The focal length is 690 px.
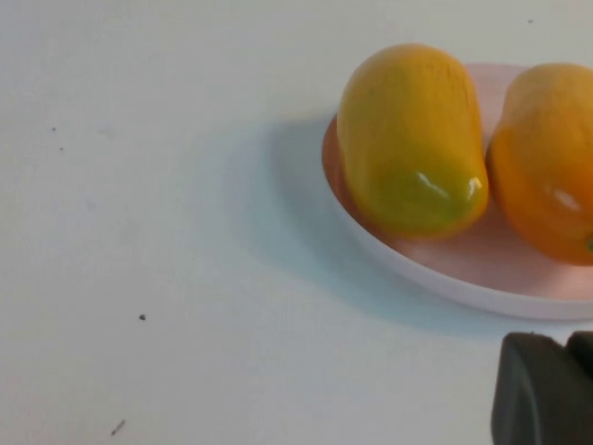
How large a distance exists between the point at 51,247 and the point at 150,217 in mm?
47

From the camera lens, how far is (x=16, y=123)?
39.9 cm

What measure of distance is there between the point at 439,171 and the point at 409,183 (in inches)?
0.51

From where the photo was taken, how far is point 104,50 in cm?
46.2

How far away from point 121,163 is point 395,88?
0.154 meters

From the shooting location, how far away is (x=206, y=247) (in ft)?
1.033

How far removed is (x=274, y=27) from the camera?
0.480m

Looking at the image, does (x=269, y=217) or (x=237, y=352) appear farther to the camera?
(x=269, y=217)

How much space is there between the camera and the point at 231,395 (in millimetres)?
254

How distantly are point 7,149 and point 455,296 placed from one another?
0.255m

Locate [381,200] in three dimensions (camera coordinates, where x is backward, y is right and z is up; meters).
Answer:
(-0.287, 0.036, 0.009)

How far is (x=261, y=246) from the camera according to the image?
314mm

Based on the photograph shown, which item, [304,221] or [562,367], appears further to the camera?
[304,221]

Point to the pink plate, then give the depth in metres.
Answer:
[500, 270], 0.294 metres

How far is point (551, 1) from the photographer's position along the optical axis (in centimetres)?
49.4

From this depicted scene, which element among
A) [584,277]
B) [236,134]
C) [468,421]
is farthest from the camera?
[236,134]

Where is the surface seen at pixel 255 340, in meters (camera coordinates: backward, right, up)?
(-0.273, -0.016, -0.047)

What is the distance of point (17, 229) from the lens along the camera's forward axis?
0.330 m
